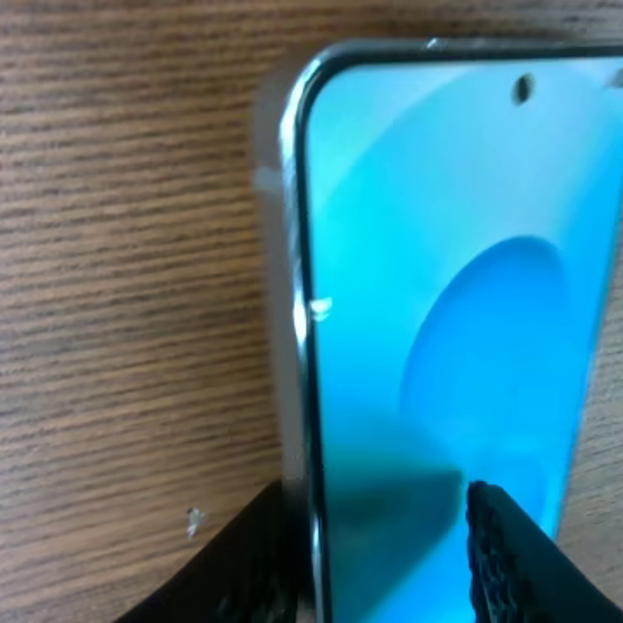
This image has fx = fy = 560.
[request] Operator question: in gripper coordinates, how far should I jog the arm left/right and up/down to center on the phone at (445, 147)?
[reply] Move the gripper 0.008m to the right and 0.059m up.
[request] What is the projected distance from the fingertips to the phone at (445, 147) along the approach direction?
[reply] Roughly 0.006m ahead of the tips.
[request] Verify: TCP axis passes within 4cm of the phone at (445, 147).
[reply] No.
